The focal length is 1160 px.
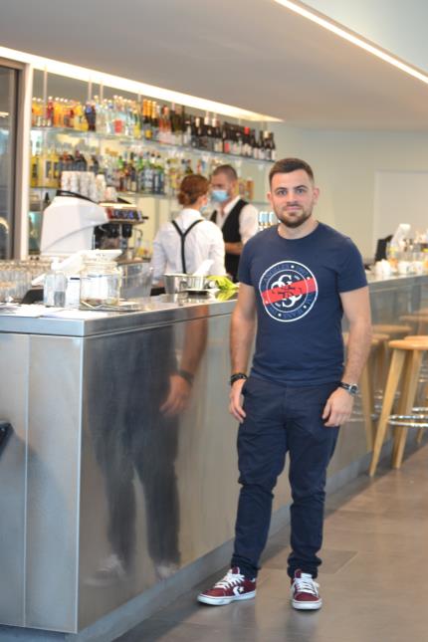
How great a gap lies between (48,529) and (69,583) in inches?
6.8

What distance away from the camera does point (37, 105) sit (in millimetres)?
8812

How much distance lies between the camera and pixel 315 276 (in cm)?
400

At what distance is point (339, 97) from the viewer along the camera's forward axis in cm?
997

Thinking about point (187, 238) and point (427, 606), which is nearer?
point (427, 606)

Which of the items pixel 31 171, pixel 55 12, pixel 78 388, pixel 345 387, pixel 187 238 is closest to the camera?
pixel 78 388

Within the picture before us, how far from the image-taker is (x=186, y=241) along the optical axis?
7.21 metres

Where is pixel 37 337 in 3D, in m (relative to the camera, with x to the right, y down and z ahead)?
(-0.52, 0.05, 3.44)

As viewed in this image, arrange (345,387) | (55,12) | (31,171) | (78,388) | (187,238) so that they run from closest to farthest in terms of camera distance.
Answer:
(78,388) → (345,387) → (55,12) → (187,238) → (31,171)

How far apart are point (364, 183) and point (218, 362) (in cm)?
1066

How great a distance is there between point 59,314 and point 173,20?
3136 mm

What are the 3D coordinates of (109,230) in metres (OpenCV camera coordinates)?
(-0.76, -0.66, 8.52)

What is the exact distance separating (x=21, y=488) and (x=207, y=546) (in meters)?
1.12

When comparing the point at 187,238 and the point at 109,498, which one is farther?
the point at 187,238

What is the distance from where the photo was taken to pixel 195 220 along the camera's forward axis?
726cm

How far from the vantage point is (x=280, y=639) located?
12.6ft

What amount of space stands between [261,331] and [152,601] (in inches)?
39.8

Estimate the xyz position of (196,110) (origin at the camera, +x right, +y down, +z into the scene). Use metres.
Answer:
(-0.17, -1.99, 11.02)

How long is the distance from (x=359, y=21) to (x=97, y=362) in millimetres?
3792

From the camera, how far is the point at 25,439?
3469 millimetres

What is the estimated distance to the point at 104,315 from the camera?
359 centimetres

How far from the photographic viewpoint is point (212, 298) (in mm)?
4695

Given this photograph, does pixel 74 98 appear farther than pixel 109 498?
Yes
